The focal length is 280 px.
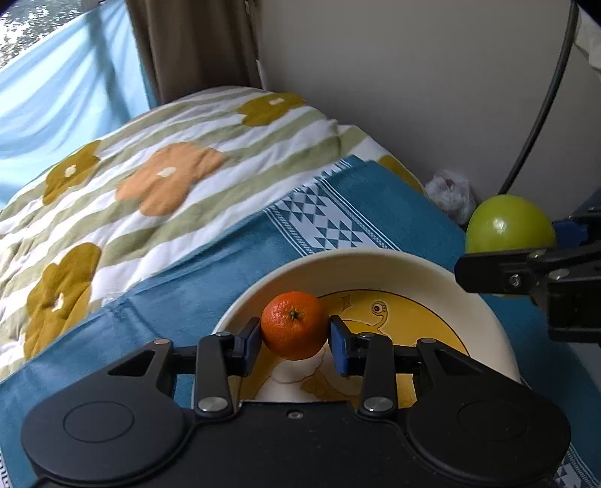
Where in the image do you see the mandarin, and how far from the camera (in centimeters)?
(293,325), 12.2 centimeters

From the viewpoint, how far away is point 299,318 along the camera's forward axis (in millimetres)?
123

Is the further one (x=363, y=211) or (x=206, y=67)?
(x=206, y=67)

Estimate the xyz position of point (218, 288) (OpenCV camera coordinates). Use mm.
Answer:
(-63, 22, 219)

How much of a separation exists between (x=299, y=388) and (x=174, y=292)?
4.98 inches

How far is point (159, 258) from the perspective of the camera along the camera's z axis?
19.29 inches

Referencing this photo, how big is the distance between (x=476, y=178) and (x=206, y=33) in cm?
121.3

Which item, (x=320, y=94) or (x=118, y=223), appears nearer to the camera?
(x=118, y=223)

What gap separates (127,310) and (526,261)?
26.6cm

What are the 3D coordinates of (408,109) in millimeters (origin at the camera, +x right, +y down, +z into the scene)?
(329, -443, 686)

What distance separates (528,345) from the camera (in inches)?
6.40

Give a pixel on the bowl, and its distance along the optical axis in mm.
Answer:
(376, 259), 190 mm

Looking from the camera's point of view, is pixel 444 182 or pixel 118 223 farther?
pixel 444 182

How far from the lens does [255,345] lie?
121 mm

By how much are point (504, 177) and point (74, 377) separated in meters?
0.876

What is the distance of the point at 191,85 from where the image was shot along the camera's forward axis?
1034 millimetres

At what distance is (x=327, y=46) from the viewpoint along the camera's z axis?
0.744 meters

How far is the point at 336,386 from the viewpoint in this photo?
16.4 centimetres

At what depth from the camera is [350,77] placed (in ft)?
2.536
